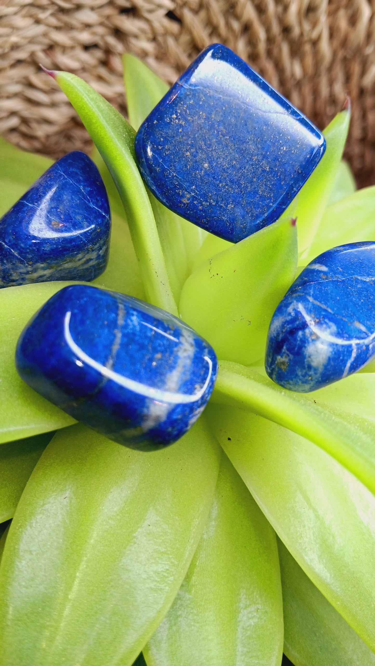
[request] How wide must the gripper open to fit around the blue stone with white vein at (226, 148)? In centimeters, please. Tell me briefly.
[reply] Just about 2.4 cm.
